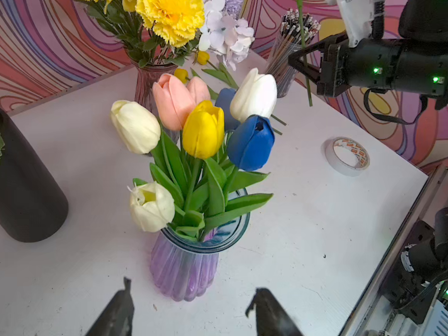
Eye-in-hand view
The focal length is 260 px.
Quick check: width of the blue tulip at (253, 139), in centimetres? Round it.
Approximately 3 centimetres.

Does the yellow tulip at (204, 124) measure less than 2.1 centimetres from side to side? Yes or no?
no

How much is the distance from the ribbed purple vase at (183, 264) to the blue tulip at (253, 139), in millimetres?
Best guess: 198 millimetres.

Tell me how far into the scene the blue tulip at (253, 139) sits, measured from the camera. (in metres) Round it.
I'd estimate 0.18 metres.

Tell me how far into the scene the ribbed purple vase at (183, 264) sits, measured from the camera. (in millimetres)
318 millimetres, roughly.

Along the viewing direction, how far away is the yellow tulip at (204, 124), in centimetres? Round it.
I'd say 19 centimetres.

